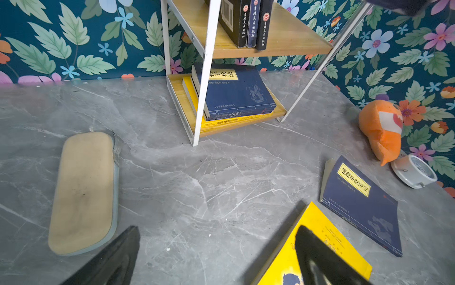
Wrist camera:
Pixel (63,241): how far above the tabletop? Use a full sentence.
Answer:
Pixel (63,241) is 4.2 centimeters above the tabletop.
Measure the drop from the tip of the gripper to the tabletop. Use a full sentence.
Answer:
To bring its tips level with the tabletop, the hand must descend 20.4 centimeters.
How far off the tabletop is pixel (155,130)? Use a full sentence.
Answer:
Pixel (155,130) is 0.0 centimeters above the tabletop.
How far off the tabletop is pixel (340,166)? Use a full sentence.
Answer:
Relative to the tabletop, the height of pixel (340,166) is 3.5 centimeters.
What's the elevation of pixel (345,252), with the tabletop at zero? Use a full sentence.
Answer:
Relative to the tabletop, the height of pixel (345,252) is 1.7 centimeters.
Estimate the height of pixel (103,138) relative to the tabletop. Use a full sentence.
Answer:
Relative to the tabletop, the height of pixel (103,138) is 4.3 centimeters.
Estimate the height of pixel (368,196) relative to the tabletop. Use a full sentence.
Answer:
Measured up from the tabletop, pixel (368,196) is at 1.6 centimeters.
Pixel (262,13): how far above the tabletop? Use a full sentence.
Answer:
Pixel (262,13) is 25.2 centimeters above the tabletop.
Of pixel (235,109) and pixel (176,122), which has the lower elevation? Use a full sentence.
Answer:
Of pixel (235,109) and pixel (176,122), pixel (176,122) is lower.
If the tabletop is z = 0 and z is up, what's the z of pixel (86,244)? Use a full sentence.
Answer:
Pixel (86,244) is 3.6 centimeters above the tabletop.
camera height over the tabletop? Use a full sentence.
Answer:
The camera is 30.8 centimeters above the tabletop.
